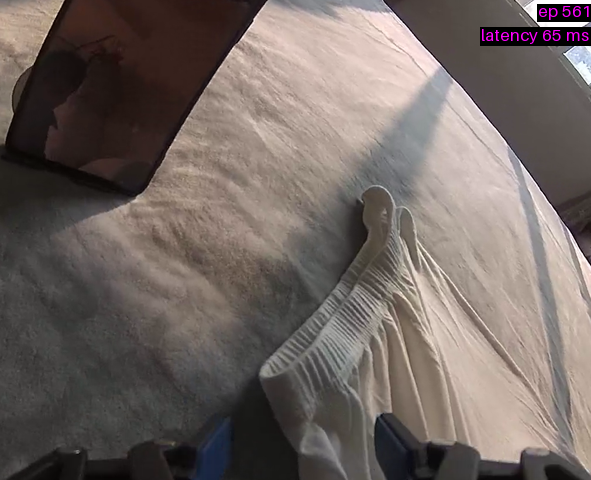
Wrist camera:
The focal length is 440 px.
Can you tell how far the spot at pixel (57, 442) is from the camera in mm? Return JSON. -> {"result_mm": 115}
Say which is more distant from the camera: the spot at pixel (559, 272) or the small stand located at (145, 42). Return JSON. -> {"result": "spot at pixel (559, 272)"}
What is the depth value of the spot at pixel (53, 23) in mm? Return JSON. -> {"result_mm": 145}
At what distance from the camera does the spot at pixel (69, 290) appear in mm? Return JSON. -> {"result_mm": 150}
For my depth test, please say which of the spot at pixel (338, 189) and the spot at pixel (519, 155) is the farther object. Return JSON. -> {"result": "spot at pixel (519, 155)"}
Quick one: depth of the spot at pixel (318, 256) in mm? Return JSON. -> {"result_mm": 263}
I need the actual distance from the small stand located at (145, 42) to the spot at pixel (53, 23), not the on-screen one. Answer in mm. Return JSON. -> {"result_mm": 42}
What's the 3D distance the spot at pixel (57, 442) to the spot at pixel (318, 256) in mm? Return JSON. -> {"result_mm": 182}
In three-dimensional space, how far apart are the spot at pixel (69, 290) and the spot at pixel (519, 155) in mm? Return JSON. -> {"result_mm": 2549}
